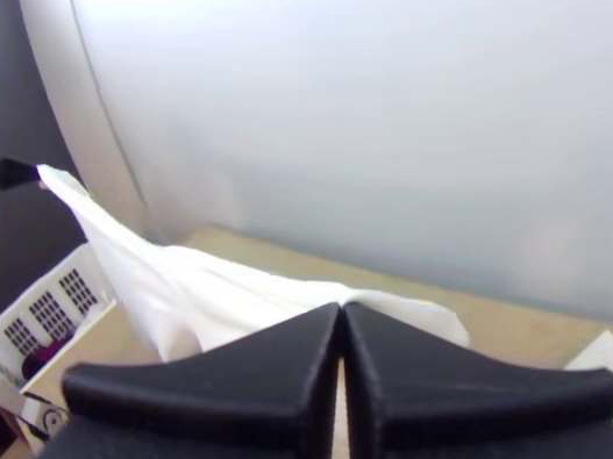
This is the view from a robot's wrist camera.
Q1. How far is the spot at pixel (55,348) from where the picture was taken? Report lengths in cm. Digits only.
A1. 110.6

Q2. Hey, which is nearer the camera, the spot at pixel (282,191) or the spot at pixel (457,202)?
A2. spot at pixel (457,202)

Q3. The spot at pixel (30,341) vs the spot at pixel (343,117), which is nearer the lens?
A3. spot at pixel (343,117)

Q4. the depth at the spot at pixel (611,106)? Report lengths in cm. Digits only.
A4. 42.5

Q5. What's the camera's distance to the spot at pixel (480,73)? Report lengths in cm. Digits only.
A5. 51.5

Q6. how far is the spot at pixel (282,191) from the spot at pixel (611,106) in real life
Report lengths in cm. Digits only.
A6. 68.3

